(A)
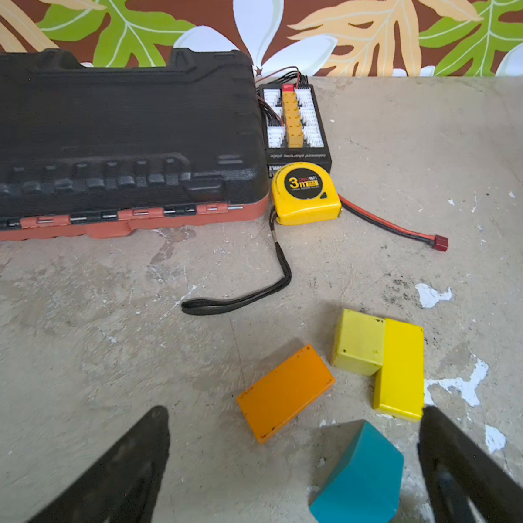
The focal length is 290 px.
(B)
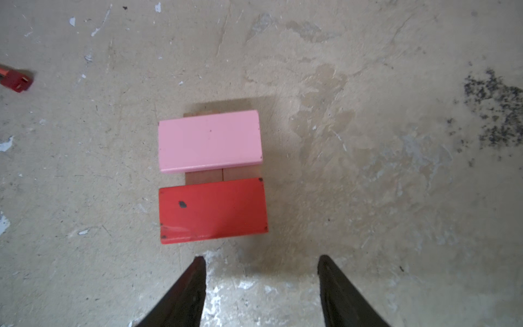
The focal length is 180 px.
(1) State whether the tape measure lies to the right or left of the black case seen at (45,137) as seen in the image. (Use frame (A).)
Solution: right
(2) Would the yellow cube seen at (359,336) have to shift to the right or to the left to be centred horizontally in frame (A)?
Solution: left
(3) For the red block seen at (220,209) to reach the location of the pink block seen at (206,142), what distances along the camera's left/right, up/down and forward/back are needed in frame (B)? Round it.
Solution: left: 0.01m, up: 0.04m, forward: 0.00m
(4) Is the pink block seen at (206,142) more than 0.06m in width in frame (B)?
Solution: no
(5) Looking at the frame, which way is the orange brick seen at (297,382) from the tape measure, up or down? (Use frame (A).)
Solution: down
